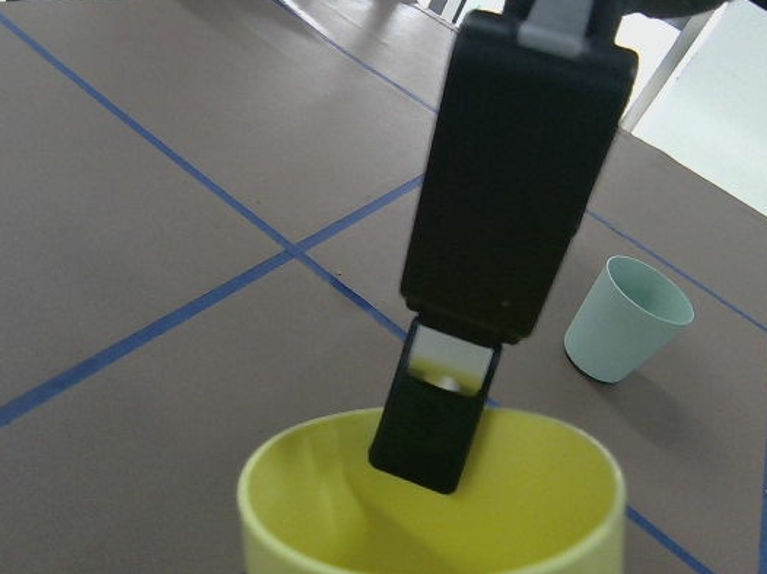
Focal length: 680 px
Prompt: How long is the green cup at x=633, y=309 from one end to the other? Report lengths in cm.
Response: Approx. 10.2 cm

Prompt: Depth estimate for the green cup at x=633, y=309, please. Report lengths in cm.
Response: Approx. 50.6 cm

